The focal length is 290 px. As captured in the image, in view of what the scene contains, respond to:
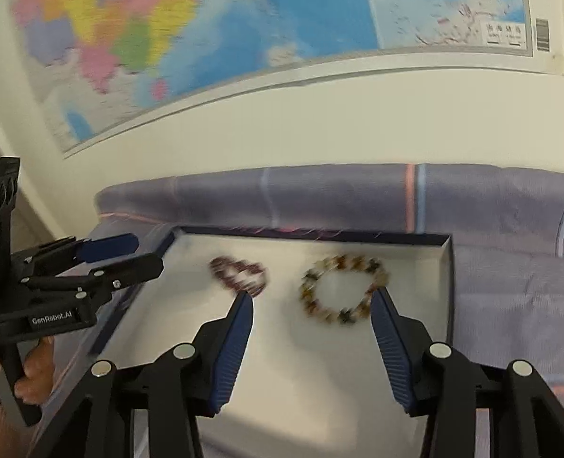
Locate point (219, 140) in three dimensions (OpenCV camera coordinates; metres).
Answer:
(-0.079, -0.110, 0.346)

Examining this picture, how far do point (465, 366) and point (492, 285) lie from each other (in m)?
0.159

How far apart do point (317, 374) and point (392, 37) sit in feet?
0.873

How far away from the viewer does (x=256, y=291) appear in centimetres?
25.5

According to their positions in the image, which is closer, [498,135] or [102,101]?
[498,135]

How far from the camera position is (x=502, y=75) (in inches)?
6.32

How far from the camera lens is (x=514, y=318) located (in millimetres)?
150

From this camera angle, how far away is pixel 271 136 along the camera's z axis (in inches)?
12.24

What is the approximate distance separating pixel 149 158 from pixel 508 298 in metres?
0.503

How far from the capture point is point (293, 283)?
0.250 meters

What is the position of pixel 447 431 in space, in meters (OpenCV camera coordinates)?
(0.034, 0.044, 0.043)

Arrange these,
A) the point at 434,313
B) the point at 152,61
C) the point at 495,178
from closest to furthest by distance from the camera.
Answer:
the point at 434,313 → the point at 495,178 → the point at 152,61

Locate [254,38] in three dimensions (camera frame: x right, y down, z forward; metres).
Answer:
(-0.031, -0.181, 0.233)

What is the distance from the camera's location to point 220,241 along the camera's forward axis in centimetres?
31.0

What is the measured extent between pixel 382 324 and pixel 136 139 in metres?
0.458

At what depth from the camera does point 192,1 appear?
221 mm

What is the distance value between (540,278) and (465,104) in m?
0.160

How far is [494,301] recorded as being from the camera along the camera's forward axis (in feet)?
0.547

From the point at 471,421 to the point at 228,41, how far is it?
1.055ft

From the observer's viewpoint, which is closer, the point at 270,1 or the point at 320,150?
the point at 270,1

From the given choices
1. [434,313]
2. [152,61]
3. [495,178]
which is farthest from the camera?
[152,61]

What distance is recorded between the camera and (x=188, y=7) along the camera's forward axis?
0.744ft

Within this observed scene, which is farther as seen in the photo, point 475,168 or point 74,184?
point 74,184
